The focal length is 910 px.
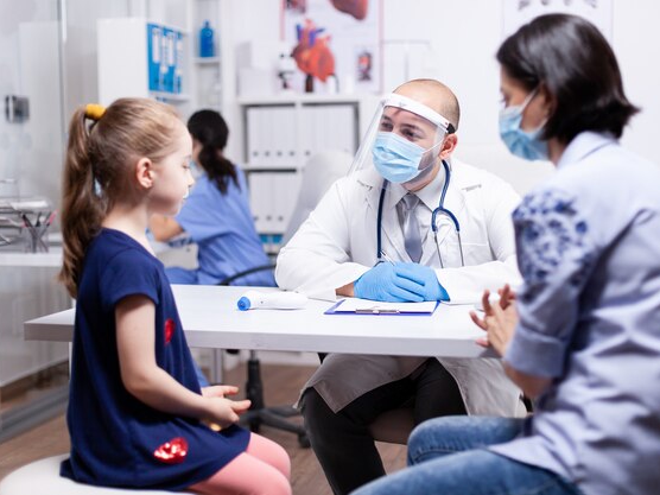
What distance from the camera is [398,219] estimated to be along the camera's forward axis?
2.21 meters

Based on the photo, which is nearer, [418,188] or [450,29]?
[418,188]

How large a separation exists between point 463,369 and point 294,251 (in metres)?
0.51

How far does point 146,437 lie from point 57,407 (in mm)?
2470

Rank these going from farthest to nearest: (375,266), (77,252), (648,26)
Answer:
(648,26) → (375,266) → (77,252)

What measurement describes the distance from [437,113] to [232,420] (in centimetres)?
95

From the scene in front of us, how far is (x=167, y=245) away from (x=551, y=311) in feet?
8.10

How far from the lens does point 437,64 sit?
4.50 m

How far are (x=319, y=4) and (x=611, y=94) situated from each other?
3582mm

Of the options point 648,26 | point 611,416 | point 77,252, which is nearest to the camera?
point 611,416

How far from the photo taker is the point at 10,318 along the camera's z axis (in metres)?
3.53

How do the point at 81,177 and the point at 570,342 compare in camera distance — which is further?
the point at 81,177

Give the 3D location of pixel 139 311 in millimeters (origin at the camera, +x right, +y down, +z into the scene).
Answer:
(-297, 100, 1428)

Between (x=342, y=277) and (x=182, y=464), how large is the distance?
27.3 inches

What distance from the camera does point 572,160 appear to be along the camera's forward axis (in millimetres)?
1250

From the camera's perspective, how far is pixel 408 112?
2134 millimetres

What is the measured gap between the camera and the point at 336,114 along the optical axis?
14.4 feet

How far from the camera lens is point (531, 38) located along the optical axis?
1.29 meters

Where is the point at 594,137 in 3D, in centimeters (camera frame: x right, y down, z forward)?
(37, -15, 127)

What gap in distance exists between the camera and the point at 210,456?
1448 millimetres

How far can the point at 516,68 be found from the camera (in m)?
1.30

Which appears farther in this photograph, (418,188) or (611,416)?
(418,188)

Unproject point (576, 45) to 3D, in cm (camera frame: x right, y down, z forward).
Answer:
(34, -28, 126)
